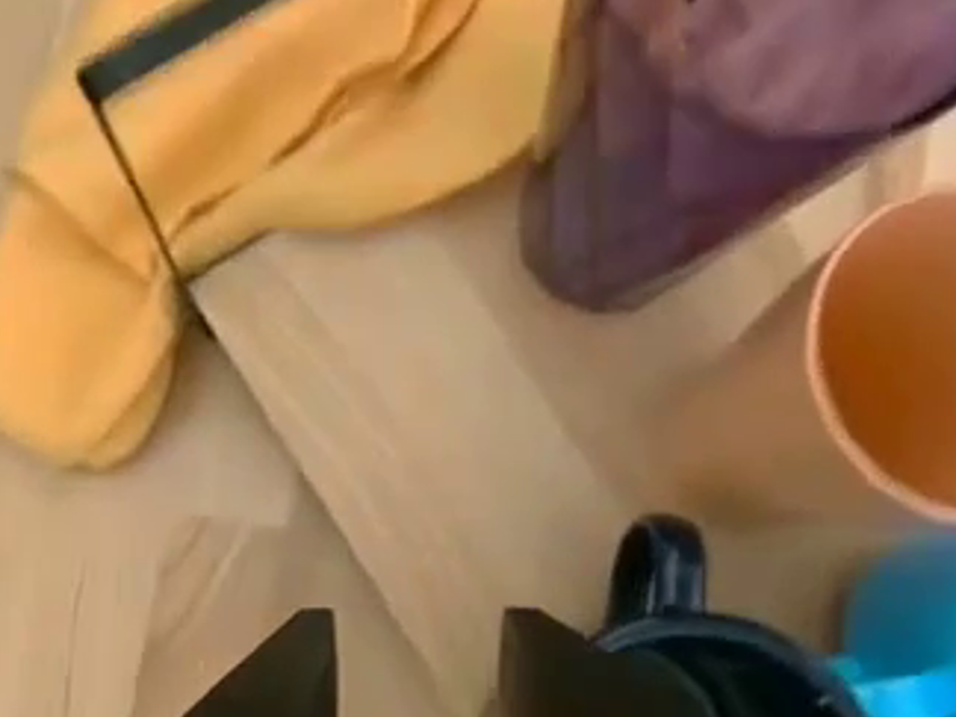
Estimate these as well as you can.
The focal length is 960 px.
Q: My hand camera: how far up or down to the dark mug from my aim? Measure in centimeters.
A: down by 9.1 centimetres
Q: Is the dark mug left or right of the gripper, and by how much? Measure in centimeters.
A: right by 10.7 centimetres
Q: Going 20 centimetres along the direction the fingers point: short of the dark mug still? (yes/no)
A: no
